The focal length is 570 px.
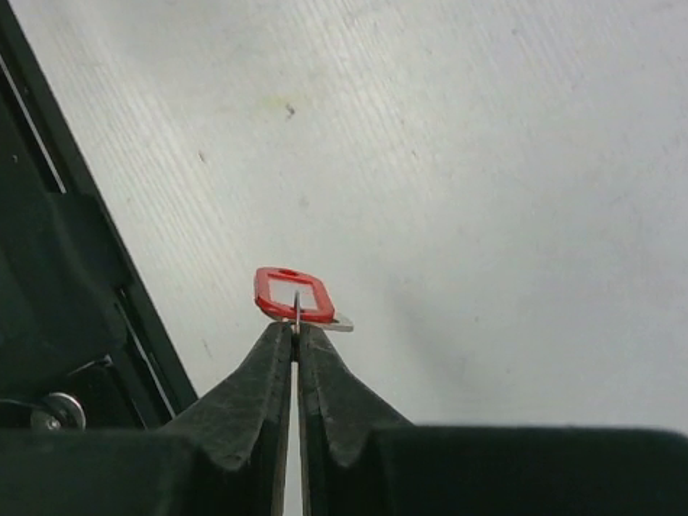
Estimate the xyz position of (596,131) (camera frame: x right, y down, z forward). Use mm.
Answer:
(120, -61, 281)

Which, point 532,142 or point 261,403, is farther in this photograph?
point 532,142

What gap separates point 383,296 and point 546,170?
0.099 metres

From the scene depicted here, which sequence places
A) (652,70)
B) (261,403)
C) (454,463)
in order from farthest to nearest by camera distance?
(652,70) > (261,403) > (454,463)

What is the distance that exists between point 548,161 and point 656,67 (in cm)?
6.6

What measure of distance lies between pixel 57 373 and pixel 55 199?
0.300ft

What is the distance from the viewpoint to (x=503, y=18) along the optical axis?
0.280 m

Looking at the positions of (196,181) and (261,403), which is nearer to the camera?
(261,403)

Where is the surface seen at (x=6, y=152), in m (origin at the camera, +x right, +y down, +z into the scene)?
(-0.177, -0.055, 0.287)

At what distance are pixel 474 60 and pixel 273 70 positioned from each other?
0.322ft

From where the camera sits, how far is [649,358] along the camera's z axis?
0.283 m

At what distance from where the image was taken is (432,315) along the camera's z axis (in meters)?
0.284

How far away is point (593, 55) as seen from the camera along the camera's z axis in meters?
0.280

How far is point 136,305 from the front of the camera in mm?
293

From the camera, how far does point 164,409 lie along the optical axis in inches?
11.44

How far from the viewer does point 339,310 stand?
285mm

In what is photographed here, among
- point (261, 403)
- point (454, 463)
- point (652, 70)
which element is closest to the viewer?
point (454, 463)

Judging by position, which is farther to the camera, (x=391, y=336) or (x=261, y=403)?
(x=391, y=336)

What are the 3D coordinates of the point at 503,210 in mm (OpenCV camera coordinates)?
(77, -23, 282)

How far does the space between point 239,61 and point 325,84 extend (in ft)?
0.146

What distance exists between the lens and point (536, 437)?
0.034 meters

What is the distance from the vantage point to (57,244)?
0.289 m

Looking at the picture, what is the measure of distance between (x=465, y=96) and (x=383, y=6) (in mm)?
60
